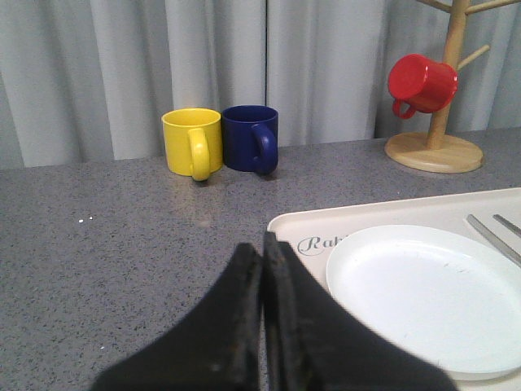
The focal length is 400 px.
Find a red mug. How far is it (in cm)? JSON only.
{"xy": [424, 83], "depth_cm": 53.4}
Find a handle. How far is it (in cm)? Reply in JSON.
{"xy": [199, 150], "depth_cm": 54.5}
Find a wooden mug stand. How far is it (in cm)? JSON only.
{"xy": [435, 151], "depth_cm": 64.9}
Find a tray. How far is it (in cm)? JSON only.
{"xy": [312, 231], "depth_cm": 46.7}
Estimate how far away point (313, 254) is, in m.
0.43
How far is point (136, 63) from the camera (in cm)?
61.0
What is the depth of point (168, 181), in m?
0.59
